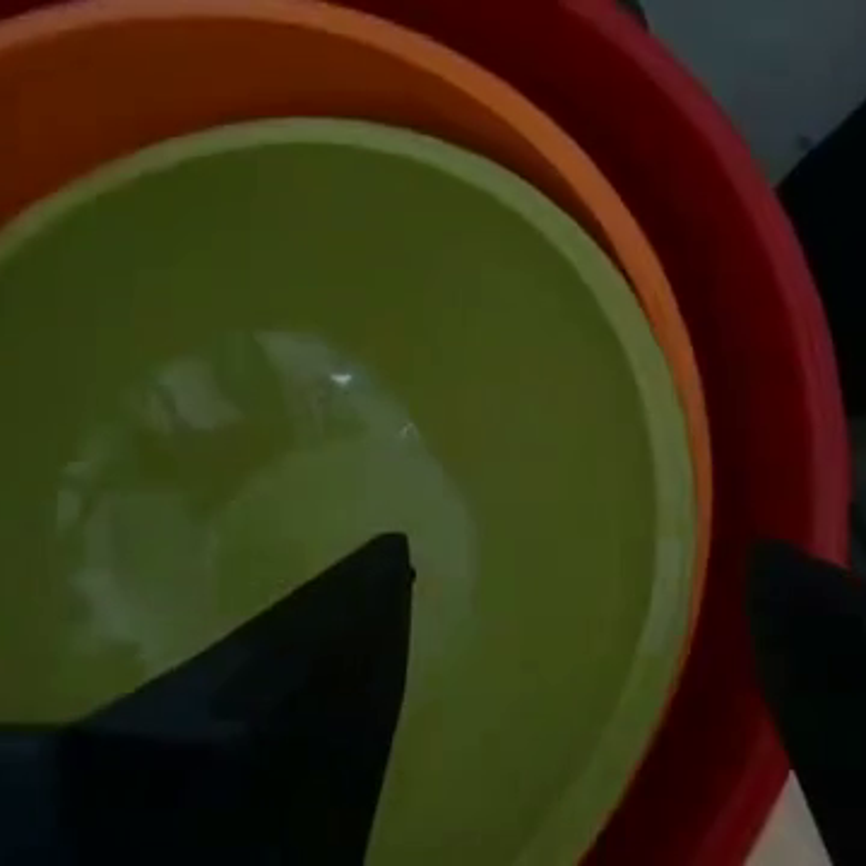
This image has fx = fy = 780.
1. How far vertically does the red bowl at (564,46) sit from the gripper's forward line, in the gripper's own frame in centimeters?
7.8 centimetres up
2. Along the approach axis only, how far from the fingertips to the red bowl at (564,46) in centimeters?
8.6 centimetres
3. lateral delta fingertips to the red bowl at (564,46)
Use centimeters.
0.2 centimetres left
